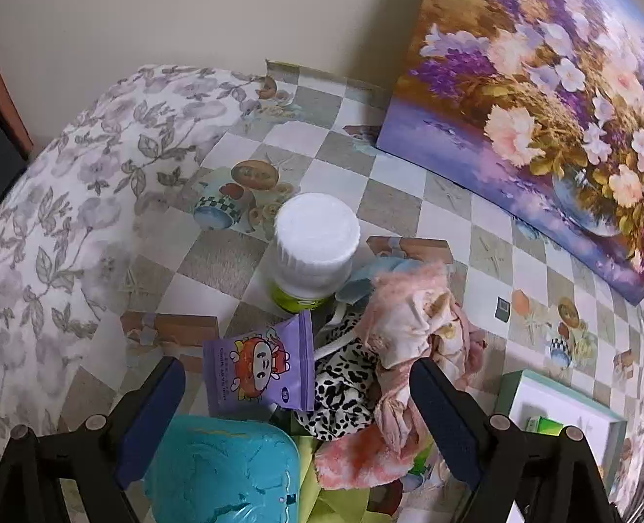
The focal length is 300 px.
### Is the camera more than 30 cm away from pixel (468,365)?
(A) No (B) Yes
(A) No

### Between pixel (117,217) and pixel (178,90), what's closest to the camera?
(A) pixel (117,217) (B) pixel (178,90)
(A) pixel (117,217)

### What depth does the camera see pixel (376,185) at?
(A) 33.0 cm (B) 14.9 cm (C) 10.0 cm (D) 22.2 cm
(A) 33.0 cm

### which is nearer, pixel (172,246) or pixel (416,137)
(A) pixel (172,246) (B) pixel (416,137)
(A) pixel (172,246)

